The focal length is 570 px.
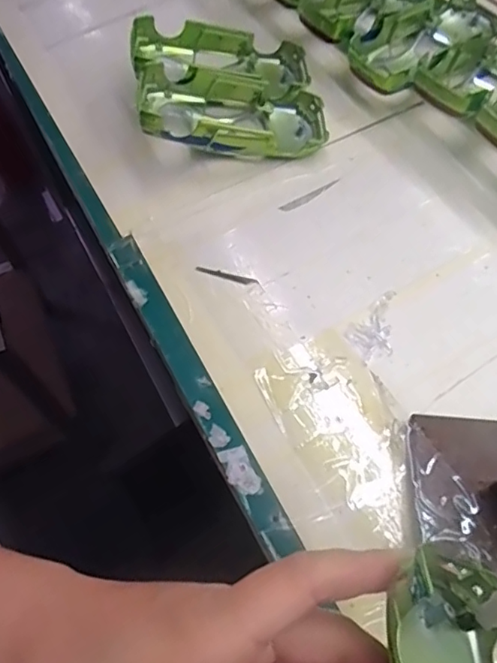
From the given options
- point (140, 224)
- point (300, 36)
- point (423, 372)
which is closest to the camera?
point (423, 372)

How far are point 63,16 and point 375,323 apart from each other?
0.383m

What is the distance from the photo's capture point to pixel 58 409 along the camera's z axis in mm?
911

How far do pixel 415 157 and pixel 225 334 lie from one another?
0.194 meters

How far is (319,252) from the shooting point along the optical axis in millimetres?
366

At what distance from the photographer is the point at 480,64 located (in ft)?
1.429

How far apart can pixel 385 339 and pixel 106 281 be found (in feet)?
2.513

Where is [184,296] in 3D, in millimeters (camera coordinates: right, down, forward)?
(-40, -22, 352)

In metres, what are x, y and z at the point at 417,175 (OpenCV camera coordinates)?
(0.119, -0.109, 0.396)

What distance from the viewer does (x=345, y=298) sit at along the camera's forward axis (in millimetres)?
349

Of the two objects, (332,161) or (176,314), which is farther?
(332,161)

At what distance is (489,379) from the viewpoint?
0.326 m

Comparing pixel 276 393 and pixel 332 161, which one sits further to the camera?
pixel 332 161

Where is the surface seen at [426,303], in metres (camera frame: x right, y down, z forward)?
(0.108, -0.017, 0.347)

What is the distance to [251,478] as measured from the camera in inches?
11.90

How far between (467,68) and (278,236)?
212mm

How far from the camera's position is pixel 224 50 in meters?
0.441

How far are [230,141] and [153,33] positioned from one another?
11.5cm

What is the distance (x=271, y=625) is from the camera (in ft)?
0.550

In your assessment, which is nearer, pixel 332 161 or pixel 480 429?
pixel 480 429

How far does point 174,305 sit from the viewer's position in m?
0.349

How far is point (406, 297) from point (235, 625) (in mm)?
234

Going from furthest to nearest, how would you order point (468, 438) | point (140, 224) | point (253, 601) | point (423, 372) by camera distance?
point (140, 224)
point (423, 372)
point (468, 438)
point (253, 601)
